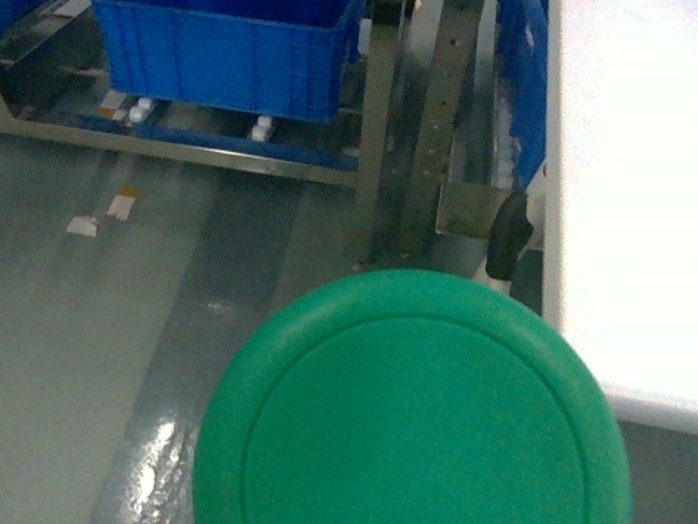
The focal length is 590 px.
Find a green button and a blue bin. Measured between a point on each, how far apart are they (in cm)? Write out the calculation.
Green button: at (413, 467), depth ~ 6.6 cm
Blue bin: at (170, 45), depth ~ 98.9 cm
Difference across the image ~ 53.4 cm
Depth difference = 98.9 - 6.6 = 92.3 cm
Distance = sqrt(difference across the image**2 + depth difference**2) = sqrt(53.4**2 + 92.3**2) = 106.6 cm
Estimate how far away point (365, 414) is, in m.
0.07
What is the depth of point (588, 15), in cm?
40.3
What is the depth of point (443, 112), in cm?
88.6
